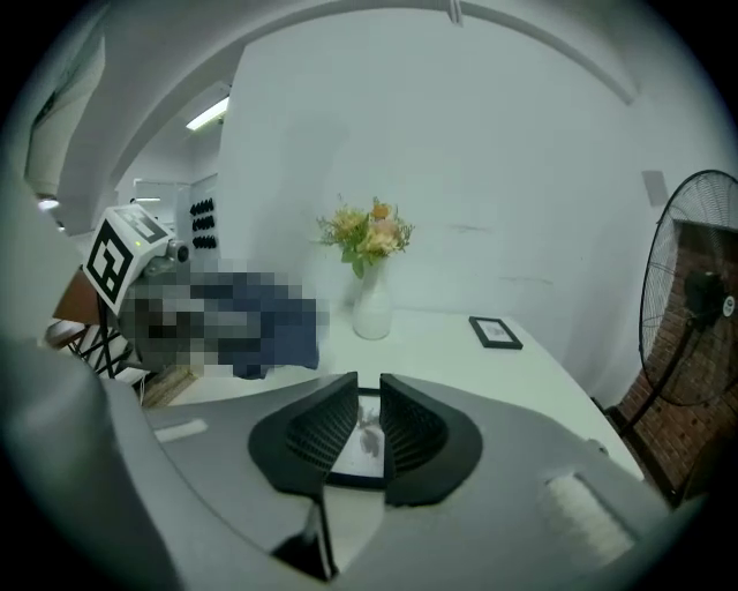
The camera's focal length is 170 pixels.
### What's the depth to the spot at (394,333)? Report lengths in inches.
Roughly 17.7 inches

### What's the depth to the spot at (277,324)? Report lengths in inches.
Roughly 6.4 inches

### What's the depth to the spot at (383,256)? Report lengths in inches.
Roughly 13.8 inches

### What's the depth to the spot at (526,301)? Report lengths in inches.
Roughly 20.1 inches

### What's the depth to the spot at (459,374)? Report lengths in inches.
Roughly 12.0 inches

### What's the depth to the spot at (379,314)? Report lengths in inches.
Roughly 15.6 inches

